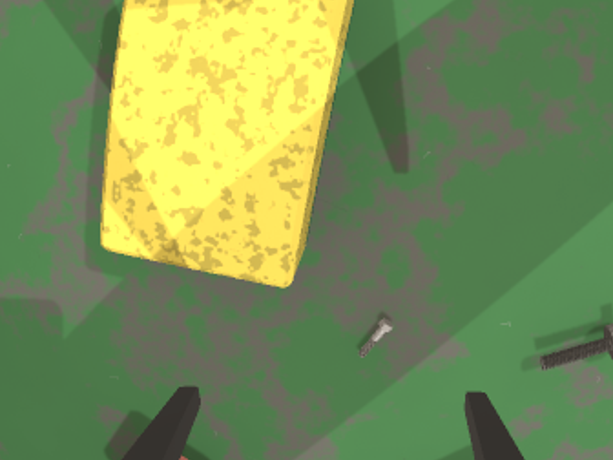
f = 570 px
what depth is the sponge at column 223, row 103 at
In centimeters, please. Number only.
15.2
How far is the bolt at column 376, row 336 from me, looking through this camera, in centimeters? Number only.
20.7
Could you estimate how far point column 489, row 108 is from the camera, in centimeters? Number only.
18.1
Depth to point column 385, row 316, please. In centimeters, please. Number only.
20.9
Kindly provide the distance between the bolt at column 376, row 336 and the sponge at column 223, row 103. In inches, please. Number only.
4.1
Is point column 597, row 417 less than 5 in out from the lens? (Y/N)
N
